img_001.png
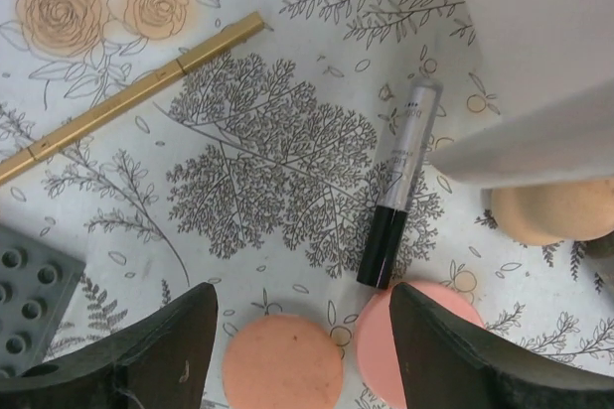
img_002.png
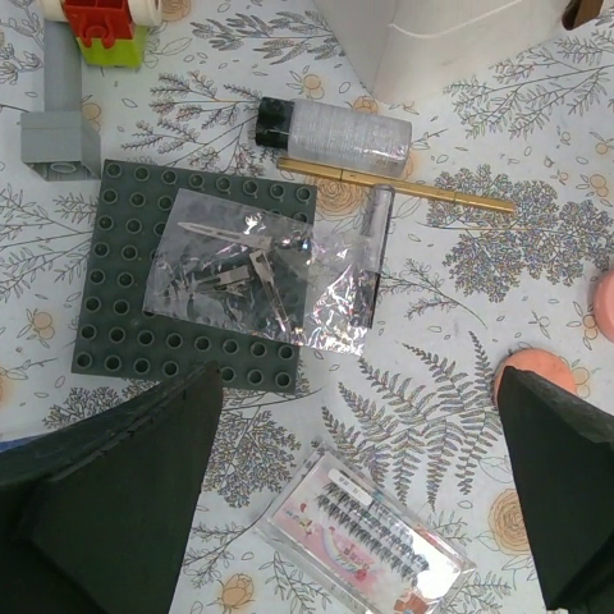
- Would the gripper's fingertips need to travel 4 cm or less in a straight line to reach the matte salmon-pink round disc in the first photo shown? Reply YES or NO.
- NO.
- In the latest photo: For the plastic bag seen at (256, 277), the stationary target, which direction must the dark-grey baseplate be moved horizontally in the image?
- Right.
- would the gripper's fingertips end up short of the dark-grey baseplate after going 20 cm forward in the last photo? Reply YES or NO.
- NO.
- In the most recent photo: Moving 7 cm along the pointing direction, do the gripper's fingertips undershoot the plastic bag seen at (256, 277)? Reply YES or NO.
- YES.
